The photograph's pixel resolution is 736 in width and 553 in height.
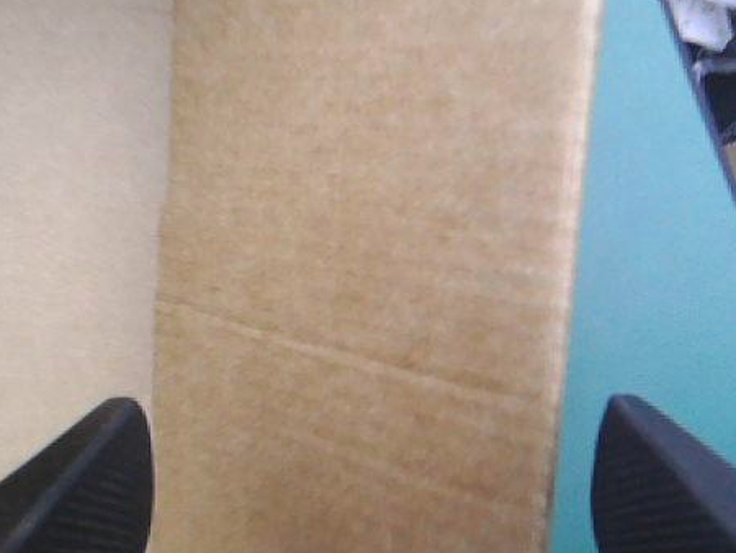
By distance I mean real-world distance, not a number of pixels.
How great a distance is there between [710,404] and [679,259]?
0.136 feet

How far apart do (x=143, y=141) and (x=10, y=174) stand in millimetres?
39

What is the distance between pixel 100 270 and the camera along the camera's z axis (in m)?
0.23

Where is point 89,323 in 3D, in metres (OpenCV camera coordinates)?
(-0.080, 0.013, 0.231)

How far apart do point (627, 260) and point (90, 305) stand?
152mm

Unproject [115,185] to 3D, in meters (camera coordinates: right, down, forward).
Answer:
(-0.072, -0.026, 0.229)

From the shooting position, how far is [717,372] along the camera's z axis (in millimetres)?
229

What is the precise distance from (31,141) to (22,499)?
0.16 meters

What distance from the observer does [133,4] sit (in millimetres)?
226

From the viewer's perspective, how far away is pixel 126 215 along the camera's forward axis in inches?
9.02

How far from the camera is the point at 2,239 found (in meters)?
0.23

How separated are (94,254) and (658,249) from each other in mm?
159

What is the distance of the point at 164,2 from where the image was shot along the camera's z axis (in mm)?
226

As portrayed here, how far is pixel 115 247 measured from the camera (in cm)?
23.0

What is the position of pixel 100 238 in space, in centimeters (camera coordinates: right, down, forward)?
(-7.6, -1.1, 23.0)

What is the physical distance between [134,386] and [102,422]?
0.421ft

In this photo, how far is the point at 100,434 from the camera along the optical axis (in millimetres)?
105

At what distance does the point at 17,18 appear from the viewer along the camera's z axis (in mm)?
227
